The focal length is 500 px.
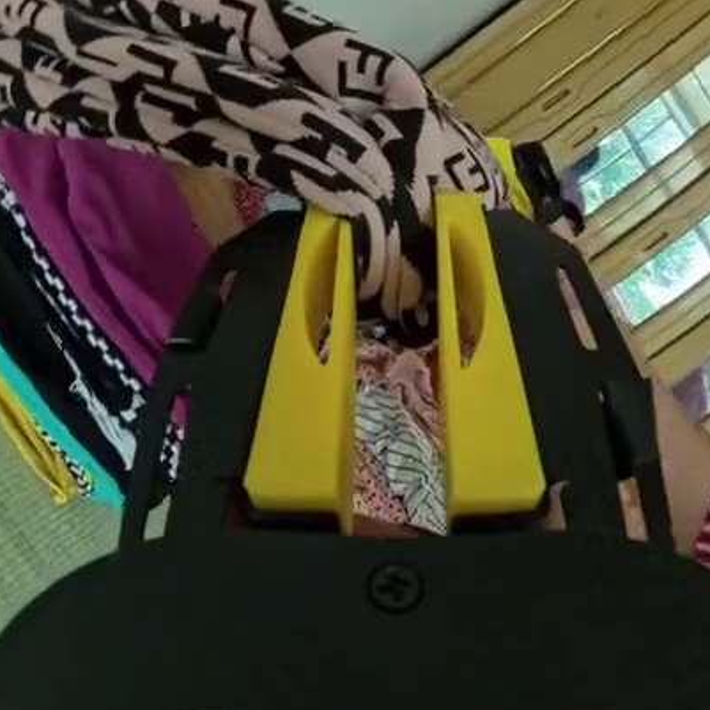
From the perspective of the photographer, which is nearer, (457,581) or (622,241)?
(457,581)

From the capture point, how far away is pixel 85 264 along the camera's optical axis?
0.368 metres

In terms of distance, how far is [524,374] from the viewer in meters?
0.080

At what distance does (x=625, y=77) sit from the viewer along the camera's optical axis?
3.594 feet

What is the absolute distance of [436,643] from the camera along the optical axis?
0.052m

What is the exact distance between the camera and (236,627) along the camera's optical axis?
0.178 feet

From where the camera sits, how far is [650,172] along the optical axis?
1207 millimetres

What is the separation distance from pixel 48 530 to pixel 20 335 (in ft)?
0.601

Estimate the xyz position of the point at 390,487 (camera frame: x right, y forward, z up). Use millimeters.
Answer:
(59, 878, -236)

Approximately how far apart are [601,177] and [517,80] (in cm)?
38.3

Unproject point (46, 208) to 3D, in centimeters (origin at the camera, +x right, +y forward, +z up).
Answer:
(-25.4, 35.0, 10.3)

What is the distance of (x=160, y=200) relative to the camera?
1.450 ft

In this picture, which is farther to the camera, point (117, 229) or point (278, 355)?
point (117, 229)

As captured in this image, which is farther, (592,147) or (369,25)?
(592,147)

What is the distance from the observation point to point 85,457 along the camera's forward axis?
1.356 feet

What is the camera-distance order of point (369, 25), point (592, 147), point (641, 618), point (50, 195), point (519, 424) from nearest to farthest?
1. point (641, 618)
2. point (519, 424)
3. point (50, 195)
4. point (369, 25)
5. point (592, 147)

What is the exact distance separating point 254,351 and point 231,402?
0.035ft

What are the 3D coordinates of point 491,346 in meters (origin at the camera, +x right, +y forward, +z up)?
(0.023, 0.084, 0.001)

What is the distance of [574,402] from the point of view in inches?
2.99

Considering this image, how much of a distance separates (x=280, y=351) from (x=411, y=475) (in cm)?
86.8

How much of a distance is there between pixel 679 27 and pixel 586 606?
1.563m

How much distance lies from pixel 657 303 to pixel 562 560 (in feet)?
5.235

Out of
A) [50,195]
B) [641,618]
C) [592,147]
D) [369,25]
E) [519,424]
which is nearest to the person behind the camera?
[641,618]
